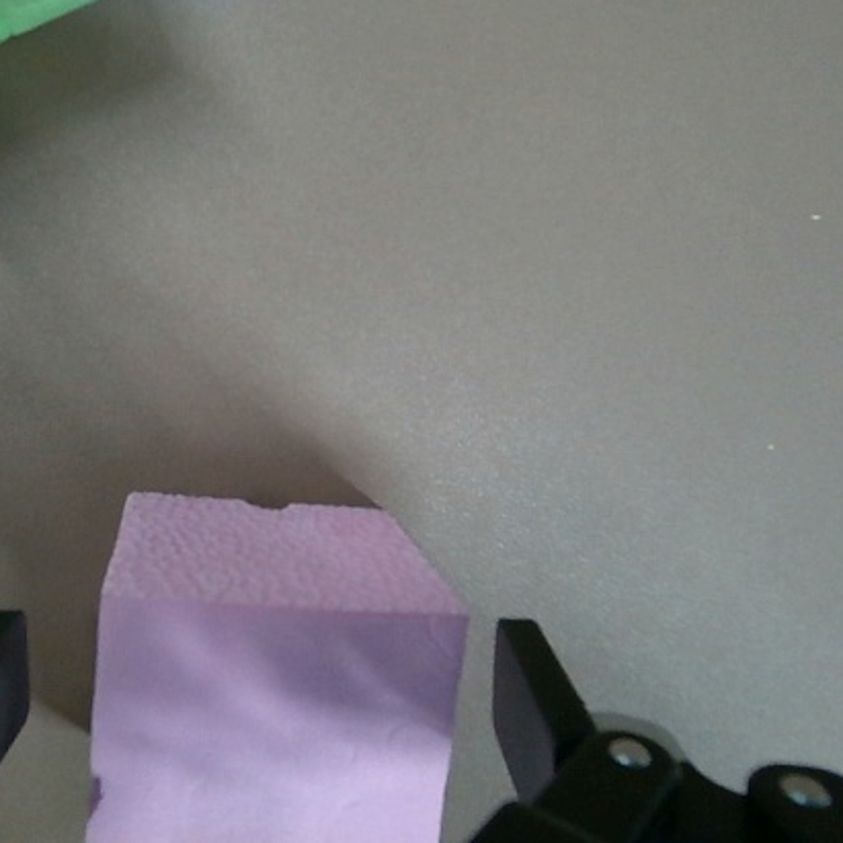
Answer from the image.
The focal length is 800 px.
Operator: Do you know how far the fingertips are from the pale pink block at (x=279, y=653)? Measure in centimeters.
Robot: 4.4 centimeters
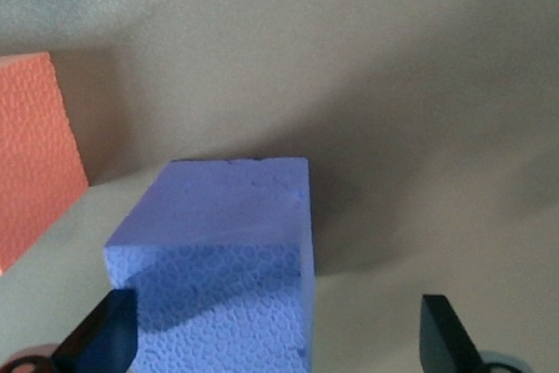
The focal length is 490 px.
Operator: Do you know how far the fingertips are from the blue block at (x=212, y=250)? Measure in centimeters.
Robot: 4.3 centimeters
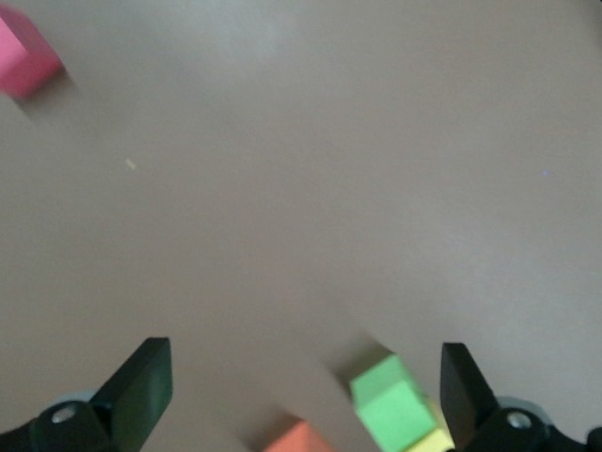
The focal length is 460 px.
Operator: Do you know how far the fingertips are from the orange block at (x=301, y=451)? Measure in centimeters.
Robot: 36.4 centimeters
